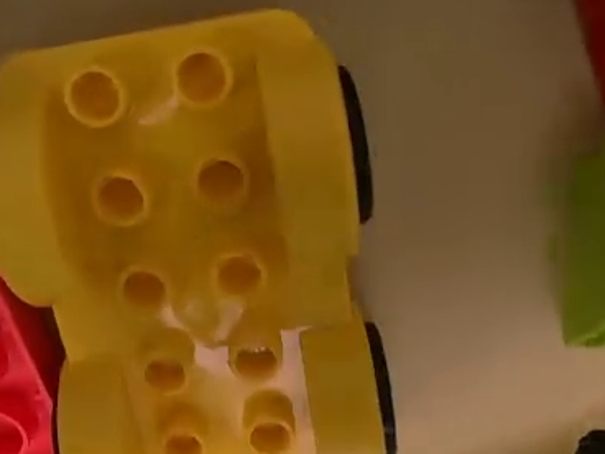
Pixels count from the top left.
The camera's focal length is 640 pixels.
(1) For my depth test, please say which of the point at (268, 232) and the point at (540, 298) is the farther object.
Solution: The point at (540, 298)
(2) Estimate the camera's range to the point at (344, 199).
Solution: 9.5cm
(3) Depth comparison between the point at (249, 213) and the point at (526, 219): which is farther?
Solution: The point at (526, 219)
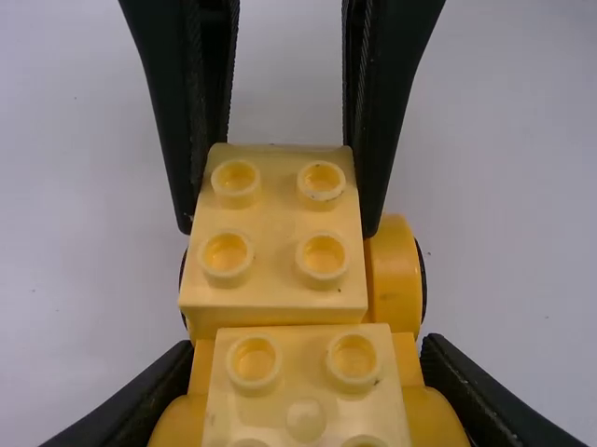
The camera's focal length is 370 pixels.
(4) For my depth test, please say which of the point at (509, 53) and the yellow studded block at (304, 391) is the farther object.
Solution: The point at (509, 53)
(5) Estimate the camera's range to the point at (232, 30).
Solution: 9.9cm
(6) Depth comparison between the point at (99, 49) and the car at (394, 278): which is farther?
Solution: The point at (99, 49)
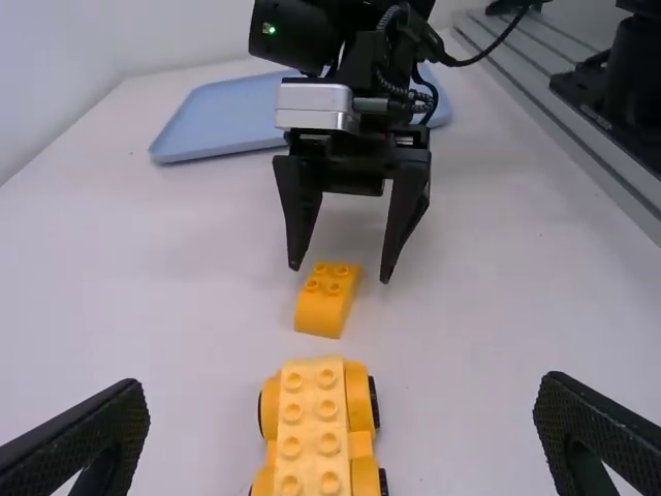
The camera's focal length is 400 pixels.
(7) For my depth test, please say which of the loose block at (327, 300) and the point at (67, 462) is the farther object.
Solution: The loose block at (327, 300)
(8) Estimate the camera's range to the point at (548, 175).
Solution: 37.6cm
(9) Depth comparison between the point at (51, 277) and the point at (277, 479): which is farther?
Solution: The point at (51, 277)
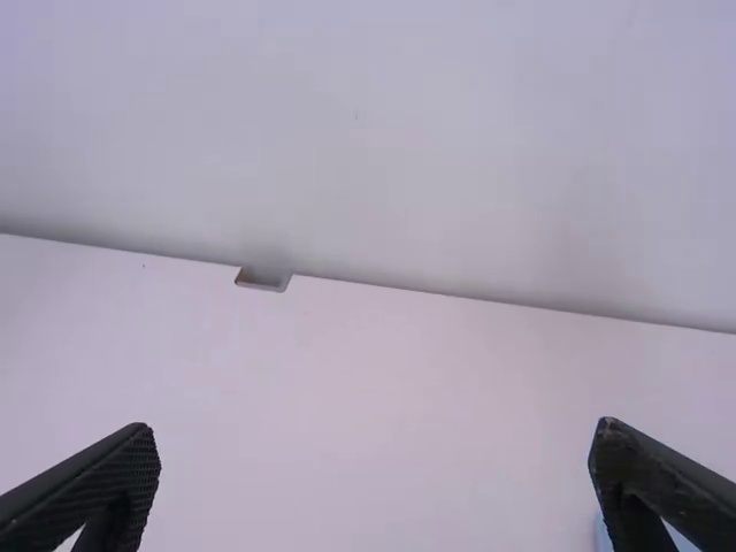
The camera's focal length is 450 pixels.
(10) For my depth test, please say which of the small metal clip at (262, 280) and the pale wall at (380, 128) is the farther object.
Solution: The small metal clip
(11) Estimate the camera's range to the point at (124, 491).
Solution: 8.4cm
(12) Depth comparison between the point at (487, 54) and the point at (482, 211): which is farther?
Solution: The point at (482, 211)
